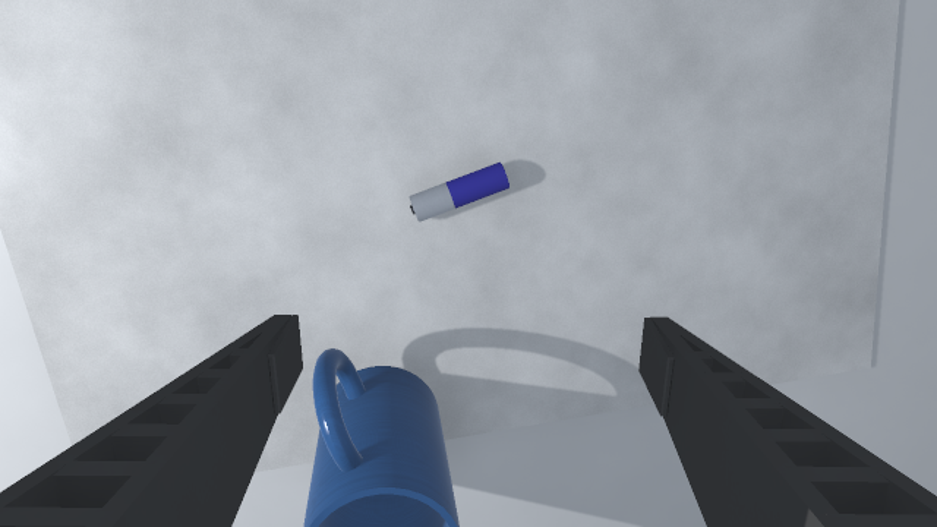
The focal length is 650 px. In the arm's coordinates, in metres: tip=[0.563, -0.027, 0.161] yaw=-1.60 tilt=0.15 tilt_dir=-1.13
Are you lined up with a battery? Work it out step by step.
Battery: pixel (458, 192)
Spot straight below the gripper: (416, 184)
Gap right in the picture ≈ 0.021 m
Gap up in the picture ≈ -0.002 m
Picture right, in the arm's axes = (cos(yaw), sin(yaw)) = (cos(-1.60), sin(-1.60)) = (-0.029, -1.000)
Picture up, in the arm's axes = (-sin(yaw), cos(yaw)) = (1.000, -0.029)
Move = gap right * picture right + gap up * picture up = 0.021 * (-0.029, -1.000) + (-0.002) * (1.000, -0.029) = (-0.003, -0.021) m
New position = tip + move = (0.563, -0.027) + (-0.003, -0.021) = (0.560, -0.048) m
Length of the move = sqrt((-0.003)^2 + (-0.021)^2) = 0.021 m
Lined up (within 0.02 m)? 0.021 >= 0.02, so no
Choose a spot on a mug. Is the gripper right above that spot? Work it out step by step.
Mug: pixel (382, 454)
Spot straight below the gripper: (416, 184)
Gap right in the picture ≈ -0.021 m
Gap up in the picture ≈ -0.101 m
Picture right, in the arm's axes = (cos(yaw), sin(yaw)) = (cos(-1.60), sin(-1.60)) = (-0.029, -1.000)
Picture up, in the arm's axes = (-sin(yaw), cos(yaw)) = (1.000, -0.029)
Move = gap right * picture right + gap up * picture up = -0.021 * (-0.029, -1.000) + (-0.101) * (1.000, -0.029) = (-0.100, 0.024) m
New position = tip + move = (0.563, -0.027) + (-0.100, 0.024) = (0.463, -0.003) m
Length of the move = sqrt((-0.100)^2 + 0.024^2) = 0.103 m
Lined up (within 0.02 m)? 0.103 >= 0.02, so no
